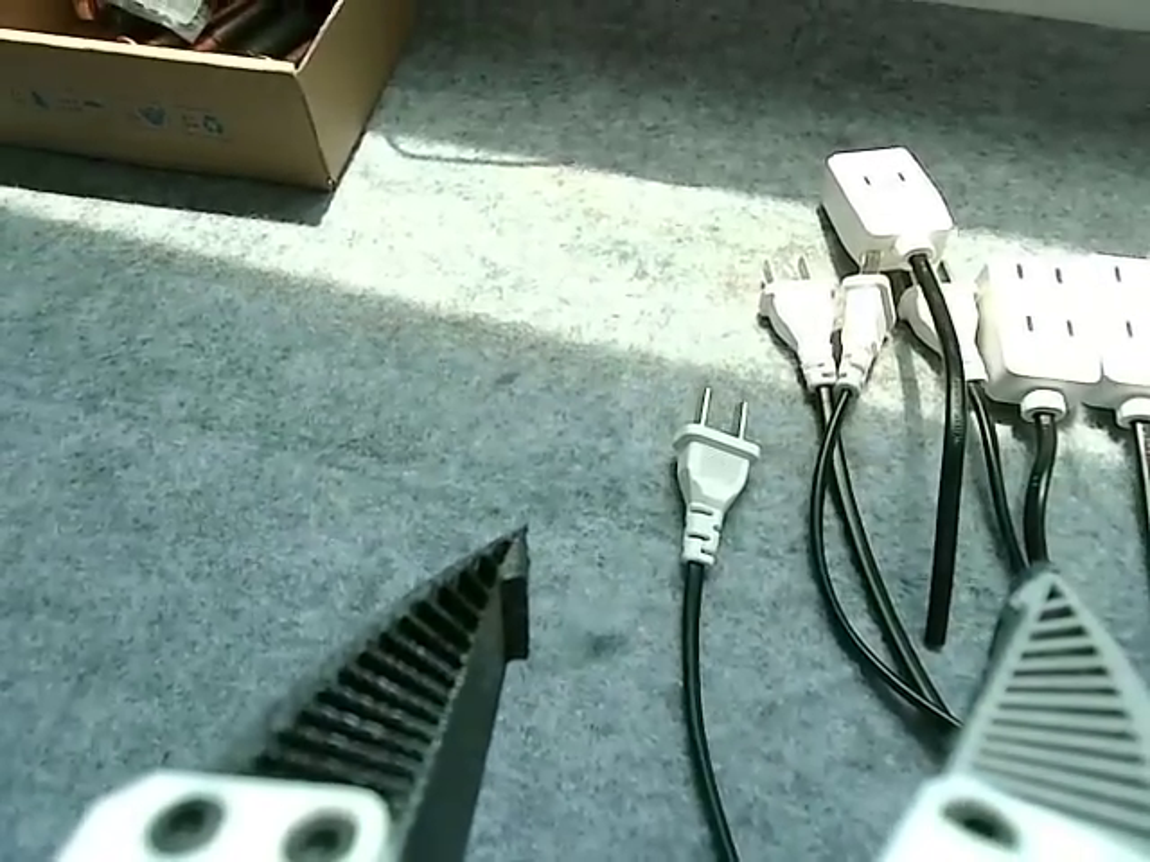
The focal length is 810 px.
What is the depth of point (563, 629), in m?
0.213
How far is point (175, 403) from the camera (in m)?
0.252
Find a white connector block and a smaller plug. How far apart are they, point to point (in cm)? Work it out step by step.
White connector block: pixel (1035, 322), depth ≈ 24.6 cm
Smaller plug: pixel (796, 306), depth ≈ 26.0 cm
Gap in the image plane ≈ 6.8 cm
Depth gap = 26.0 - 24.6 = 1.4 cm
Distance = √(gap in the image plane² + depth gap²) = √(6.8² + 1.4²) = 6.9 cm
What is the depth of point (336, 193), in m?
0.302
